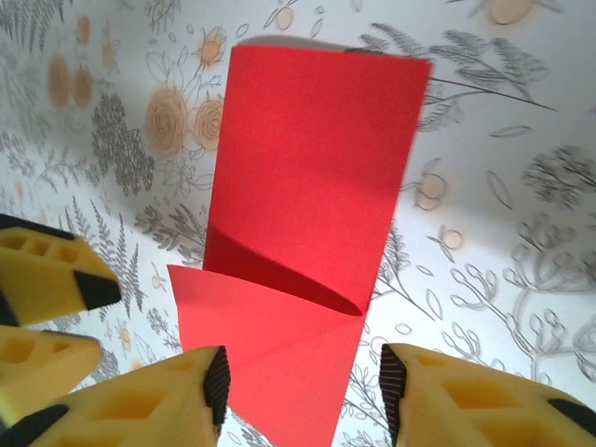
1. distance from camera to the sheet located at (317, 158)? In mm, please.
157 millimetres
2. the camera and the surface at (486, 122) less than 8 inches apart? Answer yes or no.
yes
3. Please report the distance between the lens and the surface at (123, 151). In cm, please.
24.8 centimetres
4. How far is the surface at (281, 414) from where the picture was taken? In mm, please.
189 millimetres
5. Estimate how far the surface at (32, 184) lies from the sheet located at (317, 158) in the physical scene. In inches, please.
12.9 inches
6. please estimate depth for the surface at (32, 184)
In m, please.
0.348 metres
